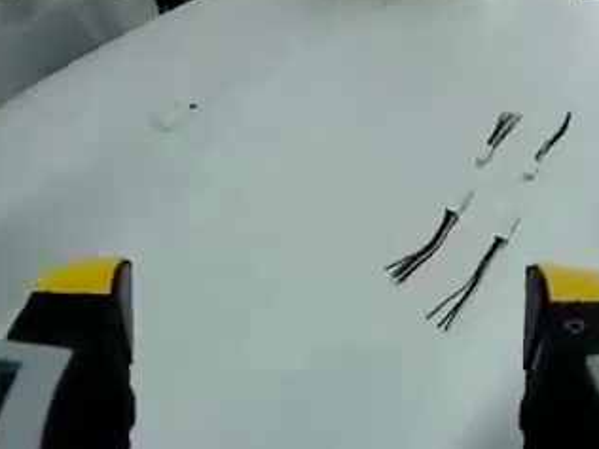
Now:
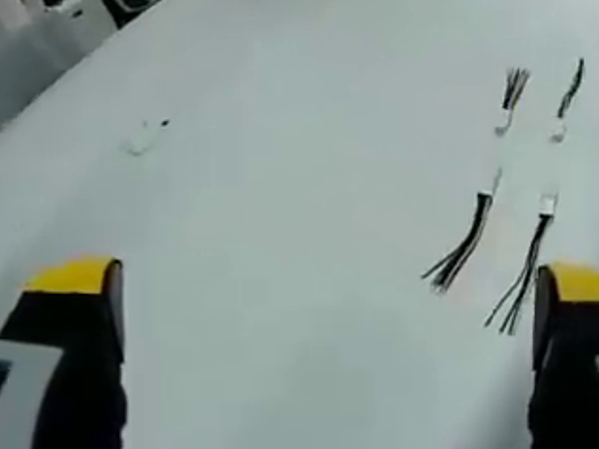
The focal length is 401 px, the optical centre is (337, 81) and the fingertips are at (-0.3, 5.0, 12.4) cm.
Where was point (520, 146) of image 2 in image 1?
[494, 178]
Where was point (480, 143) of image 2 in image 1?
[459, 169]
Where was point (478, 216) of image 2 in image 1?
[442, 229]
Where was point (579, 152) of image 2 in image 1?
[545, 192]
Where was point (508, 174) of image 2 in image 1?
[477, 198]
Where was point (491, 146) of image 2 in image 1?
[469, 174]
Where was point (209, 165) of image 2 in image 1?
[226, 149]
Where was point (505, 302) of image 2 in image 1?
[447, 304]
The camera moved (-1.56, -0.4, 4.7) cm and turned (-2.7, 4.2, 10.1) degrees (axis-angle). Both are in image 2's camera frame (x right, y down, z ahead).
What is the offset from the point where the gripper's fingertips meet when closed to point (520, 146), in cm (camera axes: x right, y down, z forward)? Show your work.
In image 1: (494, 178)
Lens distortion: large, but it mostly cancels out here
Corrected for the turn = (494, 178) rotated by (2.7, -4.2, -10.1) degrees = (472, 131)
Shift in x = 472 - 520 = -48 px
Pixels from centre = 472 - 337 = 135 px
Depth = (focal length * move right - pixels from centre * move ahead) / shift = (401 * (-1.56) - 135 * 4.7) / (-48) = (-625.56 - 634.5) / (-48) = -1260.06 / (-48) = 26.3 cm
Right of the camera ≈ 13.1 cm
Down from the camera ≈ 4.7 cm
From the fingertips = (right, down, depth) - fingertips = (13.1, 4.7, 26.3) - (-0.3, 5.0, 12.4) = (13.4, -0.3, 13.9) cm
Would the fingertips close on that exact spot? no
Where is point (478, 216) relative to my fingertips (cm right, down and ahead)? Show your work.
In image 1: (442, 229)
Lens distortion: large, but it mostly cancels out here
Corrected for the turn = (442, 229) rotated by (2.7, -4.2, -10.1) degrees = (432, 188)
Shift in x = 432 - 478 = -46 px
Pixels from centre = 432 - 337 = 95 px
Depth = (focal length * move right - pixels from centre * move ahead) / shift = (401 * (-1.56) - 95 * 4.7) / (-46) = (-625.56 - 446.5) / (-46) = -1072.06 / (-46) = 23.3 cm
Right of the camera ≈ 9.0 cm
Down from the camera ≈ 8.6 cm
From the fingertips = (right, down, depth) - fingertips = (9.0, 8.6, 23.3) - (-0.3, 5.0, 12.4) = (9.3, 3.6, 10.9) cm
Would the fingertips close on that exact spot? no
